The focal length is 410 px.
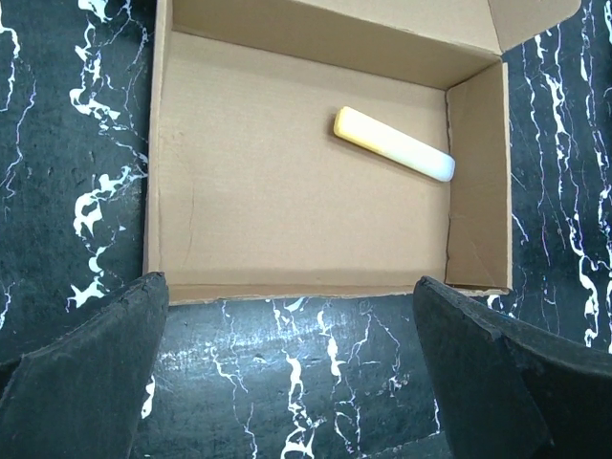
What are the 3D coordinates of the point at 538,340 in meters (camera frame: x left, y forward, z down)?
(-0.049, 0.087, 0.023)

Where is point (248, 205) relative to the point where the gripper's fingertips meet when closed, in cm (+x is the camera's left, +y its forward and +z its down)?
(3.6, 15.0, -3.7)

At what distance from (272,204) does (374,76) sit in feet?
0.474

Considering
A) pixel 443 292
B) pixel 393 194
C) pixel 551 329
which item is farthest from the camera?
pixel 551 329

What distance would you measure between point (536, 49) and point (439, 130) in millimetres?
170

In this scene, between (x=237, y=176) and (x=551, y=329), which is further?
(x=551, y=329)

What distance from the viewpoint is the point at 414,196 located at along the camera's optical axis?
35.8cm

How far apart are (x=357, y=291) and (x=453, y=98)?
0.202 meters

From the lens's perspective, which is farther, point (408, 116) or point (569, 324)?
point (569, 324)

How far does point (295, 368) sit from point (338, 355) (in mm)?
38

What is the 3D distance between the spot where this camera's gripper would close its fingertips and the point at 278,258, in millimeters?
157

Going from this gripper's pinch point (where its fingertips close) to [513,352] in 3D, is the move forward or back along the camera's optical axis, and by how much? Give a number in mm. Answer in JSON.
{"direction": "back", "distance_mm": 67}

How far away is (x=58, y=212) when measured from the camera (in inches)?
9.87

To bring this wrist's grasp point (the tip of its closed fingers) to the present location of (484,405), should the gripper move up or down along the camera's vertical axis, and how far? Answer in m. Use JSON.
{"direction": "down", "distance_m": 0.021}

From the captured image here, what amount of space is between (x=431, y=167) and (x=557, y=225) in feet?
0.592

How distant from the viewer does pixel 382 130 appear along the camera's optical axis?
1.073 feet

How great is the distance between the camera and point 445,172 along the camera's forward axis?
0.359m

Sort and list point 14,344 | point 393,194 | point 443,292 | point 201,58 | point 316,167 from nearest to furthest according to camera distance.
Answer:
point 14,344
point 443,292
point 201,58
point 316,167
point 393,194

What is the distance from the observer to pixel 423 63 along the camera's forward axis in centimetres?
33.5

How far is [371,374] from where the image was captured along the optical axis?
0.332m

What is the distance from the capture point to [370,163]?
0.343m

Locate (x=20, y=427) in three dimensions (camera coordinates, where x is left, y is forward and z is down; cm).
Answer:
(4.9, 6.8, 3.4)

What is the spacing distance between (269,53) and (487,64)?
176mm

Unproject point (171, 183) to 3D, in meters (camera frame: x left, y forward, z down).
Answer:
(0.091, 0.278, -0.031)

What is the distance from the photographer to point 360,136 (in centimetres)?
32.1

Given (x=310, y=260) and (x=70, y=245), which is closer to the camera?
(x=70, y=245)

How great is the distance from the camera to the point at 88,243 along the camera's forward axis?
25.6 cm
